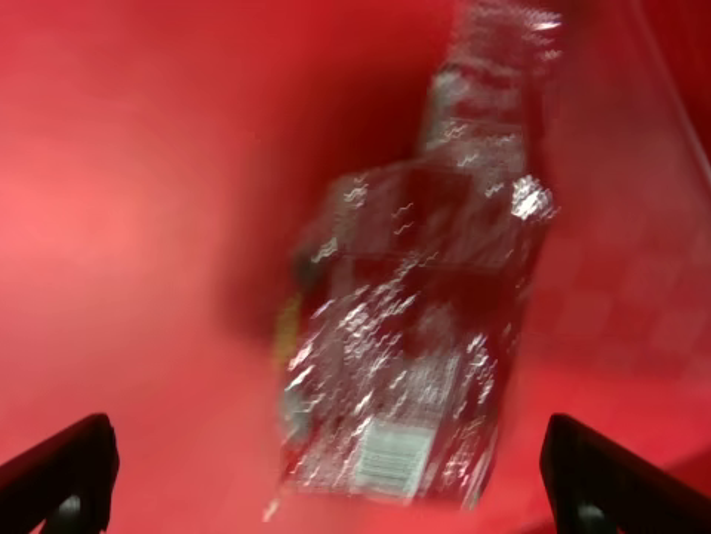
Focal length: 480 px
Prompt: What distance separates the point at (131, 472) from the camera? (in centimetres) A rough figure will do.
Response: About 15 cm from the camera.

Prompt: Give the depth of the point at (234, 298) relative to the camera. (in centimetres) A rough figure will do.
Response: Around 13 cm.

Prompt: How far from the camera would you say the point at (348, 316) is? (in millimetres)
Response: 106 mm from the camera.

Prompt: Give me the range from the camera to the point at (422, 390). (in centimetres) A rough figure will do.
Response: 11 cm from the camera.

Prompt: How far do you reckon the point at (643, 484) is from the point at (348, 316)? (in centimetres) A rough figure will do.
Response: Close to 6 cm.

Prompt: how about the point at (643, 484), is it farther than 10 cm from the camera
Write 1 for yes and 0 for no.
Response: 0

